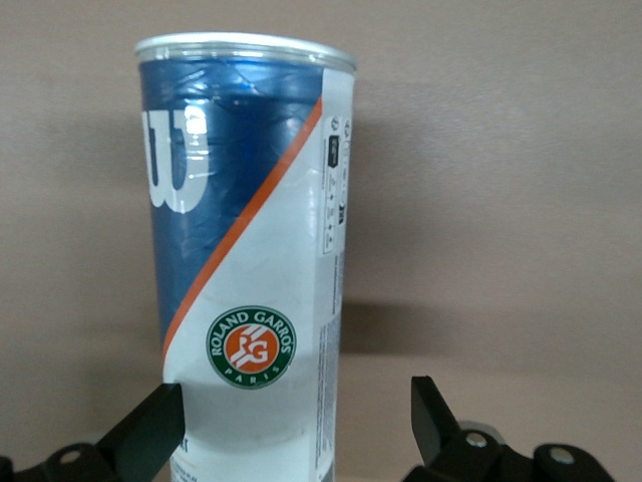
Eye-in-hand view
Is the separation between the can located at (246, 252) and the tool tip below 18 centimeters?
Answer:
yep
